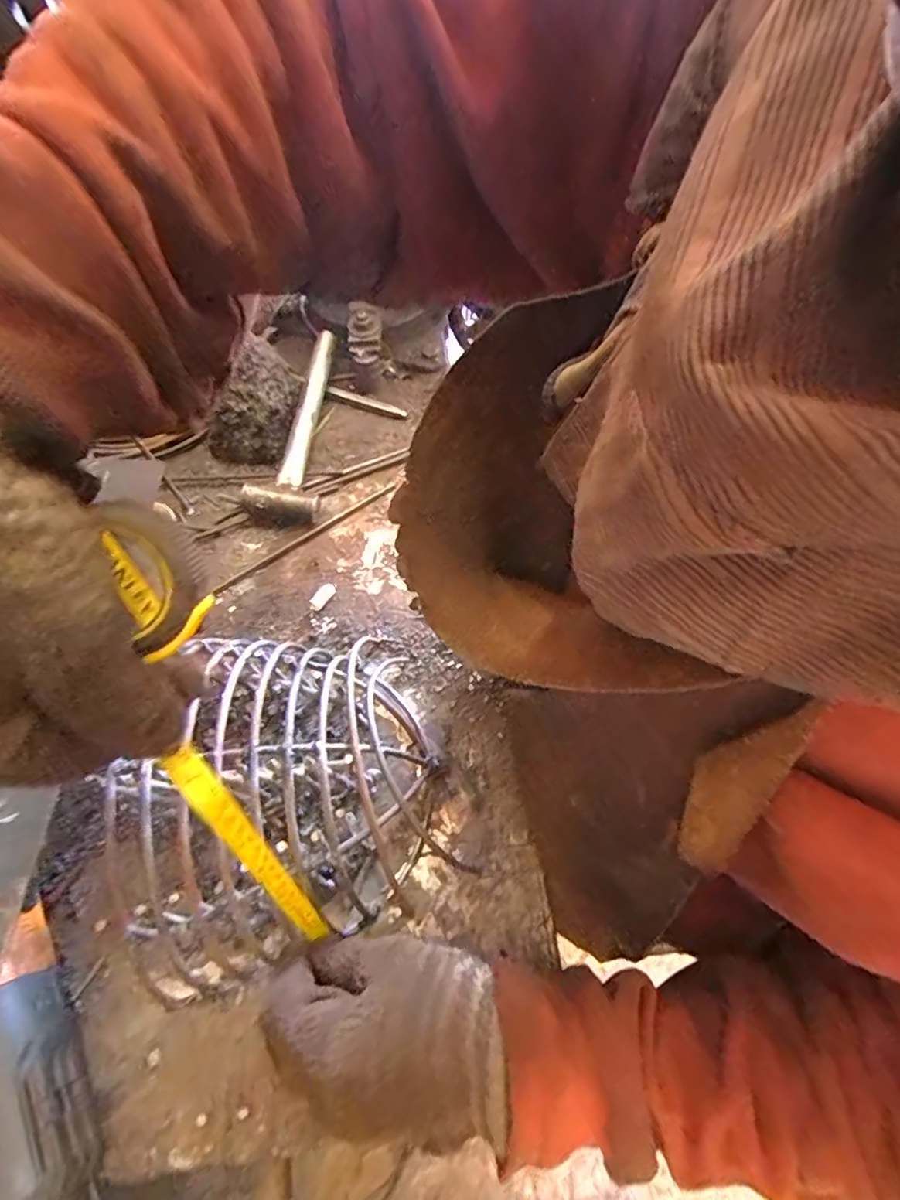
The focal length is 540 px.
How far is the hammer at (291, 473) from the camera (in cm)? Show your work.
Edges: (322, 331), (303, 526)
Actual size parallel to the image plane ≈ 21.6 cm
Apparent size = sqrt((322 - 303)^2 + (526 - 331)^2) = 196 px
Depth = focal length * actual size / apparent size = 540 * 21.6 / 196 = 59.5 cm
